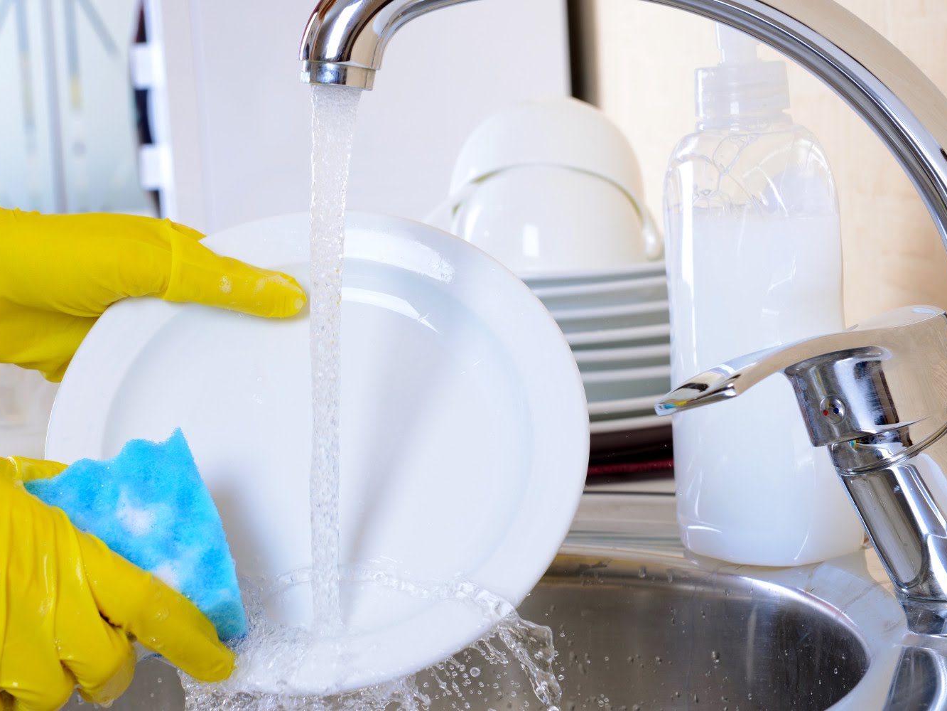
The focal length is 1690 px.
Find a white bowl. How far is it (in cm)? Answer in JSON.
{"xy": [404, 432], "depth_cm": 72.6}
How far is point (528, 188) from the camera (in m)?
1.00
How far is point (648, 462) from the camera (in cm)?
89.0
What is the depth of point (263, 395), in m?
0.74
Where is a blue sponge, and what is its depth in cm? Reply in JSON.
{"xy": [154, 520], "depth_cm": 63.6}
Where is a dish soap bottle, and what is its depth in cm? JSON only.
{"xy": [754, 307], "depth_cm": 69.5}
